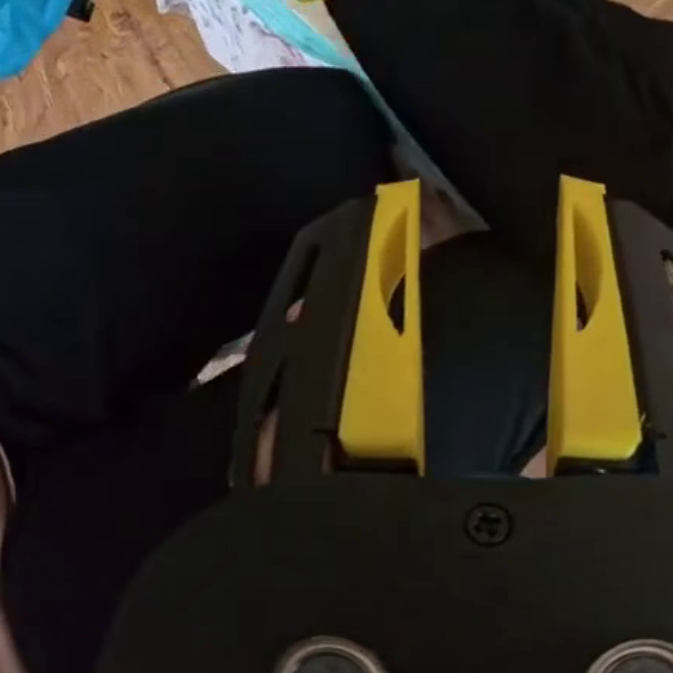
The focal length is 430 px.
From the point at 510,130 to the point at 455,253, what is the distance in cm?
7.6

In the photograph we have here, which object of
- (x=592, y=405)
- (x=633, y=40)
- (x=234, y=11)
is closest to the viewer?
(x=592, y=405)

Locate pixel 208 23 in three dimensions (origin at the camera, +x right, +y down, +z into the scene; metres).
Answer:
(-0.203, -0.385, 0.481)

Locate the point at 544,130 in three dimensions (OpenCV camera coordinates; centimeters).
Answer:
(10.9, -10.9, 19.4)

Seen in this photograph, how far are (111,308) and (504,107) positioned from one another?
226 millimetres

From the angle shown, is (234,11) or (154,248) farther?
(234,11)

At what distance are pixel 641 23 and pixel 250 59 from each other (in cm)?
40.0

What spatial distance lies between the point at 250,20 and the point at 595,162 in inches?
12.98

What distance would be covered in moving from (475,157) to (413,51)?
7.6 centimetres

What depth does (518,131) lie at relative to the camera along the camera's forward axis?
19.6cm

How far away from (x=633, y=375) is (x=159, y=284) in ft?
0.659

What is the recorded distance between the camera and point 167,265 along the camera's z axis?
0.208 meters

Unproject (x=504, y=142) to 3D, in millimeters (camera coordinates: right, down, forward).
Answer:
(85, -99, 196)

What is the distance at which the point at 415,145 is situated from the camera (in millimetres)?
241

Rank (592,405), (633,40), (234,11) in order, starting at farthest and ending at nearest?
(234,11) > (633,40) > (592,405)

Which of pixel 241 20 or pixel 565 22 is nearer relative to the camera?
pixel 565 22

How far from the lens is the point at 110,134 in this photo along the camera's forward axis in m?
0.199

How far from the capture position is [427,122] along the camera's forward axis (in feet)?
0.674

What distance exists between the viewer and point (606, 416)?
60mm

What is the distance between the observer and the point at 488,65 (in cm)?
20.0

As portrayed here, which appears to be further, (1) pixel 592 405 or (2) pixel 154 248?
(2) pixel 154 248

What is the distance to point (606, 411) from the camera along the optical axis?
2.38 inches

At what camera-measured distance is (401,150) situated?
0.260m
